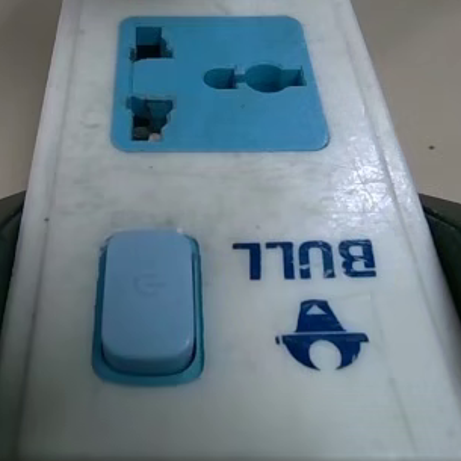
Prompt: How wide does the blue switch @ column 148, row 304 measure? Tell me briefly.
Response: I'd put it at 0.5 inches.

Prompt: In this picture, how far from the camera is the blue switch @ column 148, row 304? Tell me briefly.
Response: Maybe 2.7 inches.

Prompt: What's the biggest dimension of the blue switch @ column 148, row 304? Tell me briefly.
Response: Somewhere around 0.7 inches.

